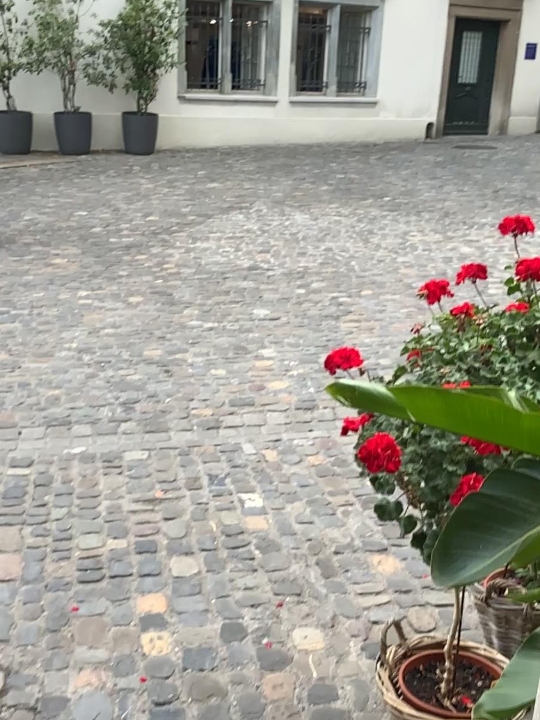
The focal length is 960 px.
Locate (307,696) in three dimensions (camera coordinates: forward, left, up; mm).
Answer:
(2390, -97, -852)

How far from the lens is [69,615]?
2755 millimetres

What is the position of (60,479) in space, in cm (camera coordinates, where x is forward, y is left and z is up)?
(367, 81, -46)

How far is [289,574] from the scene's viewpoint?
2993 millimetres

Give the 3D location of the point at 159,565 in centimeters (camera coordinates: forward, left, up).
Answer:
(305, 36, -66)

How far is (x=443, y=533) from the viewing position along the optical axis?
1.41 meters

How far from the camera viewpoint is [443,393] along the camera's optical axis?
132cm

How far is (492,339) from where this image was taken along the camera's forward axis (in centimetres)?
206

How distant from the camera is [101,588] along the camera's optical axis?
291 centimetres

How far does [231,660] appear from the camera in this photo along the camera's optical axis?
8.35 ft

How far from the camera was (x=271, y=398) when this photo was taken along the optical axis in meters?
4.48

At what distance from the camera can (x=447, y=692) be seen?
6.80 ft
